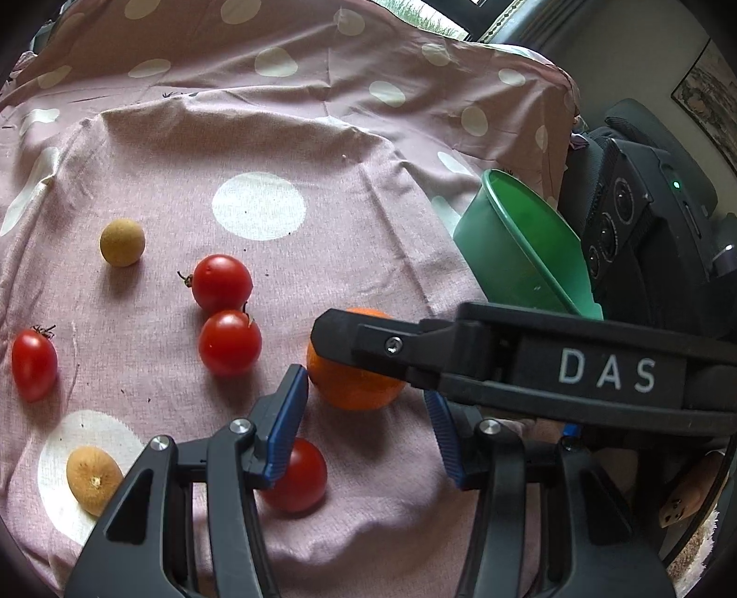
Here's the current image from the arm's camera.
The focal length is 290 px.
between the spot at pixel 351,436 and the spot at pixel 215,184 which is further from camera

The spot at pixel 215,184 is more distant.

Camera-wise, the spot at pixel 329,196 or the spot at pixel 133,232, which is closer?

The spot at pixel 133,232, it seems.

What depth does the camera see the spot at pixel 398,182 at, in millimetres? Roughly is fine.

About 221 millimeters.

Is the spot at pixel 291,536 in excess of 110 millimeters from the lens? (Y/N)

N

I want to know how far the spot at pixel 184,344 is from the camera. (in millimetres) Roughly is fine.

112 millimeters or so.

